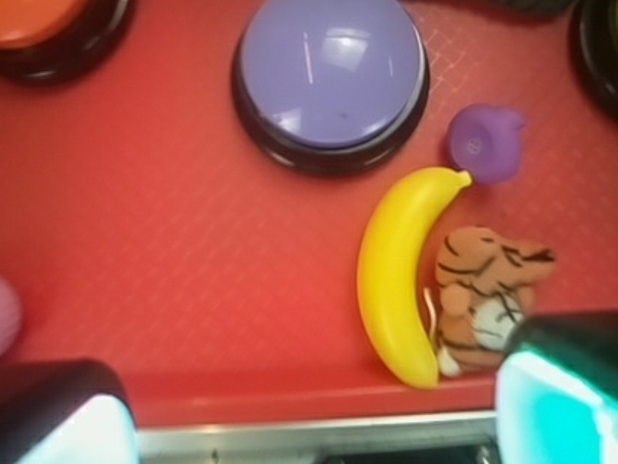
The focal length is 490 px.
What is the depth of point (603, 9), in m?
0.208
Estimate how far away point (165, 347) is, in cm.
21.3
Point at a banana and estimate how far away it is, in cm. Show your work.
Pixel: (401, 220)
Edges: (389, 367), (423, 168)
Size in pixels = √((423 − 389)² + (367 − 168)²) = 202 px
Actual size ≈ 8.2 cm
Distance = focal length × actual size ÷ size in pixels = 490 × 8.2 ÷ 202 = 19.9 cm
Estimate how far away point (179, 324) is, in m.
0.214
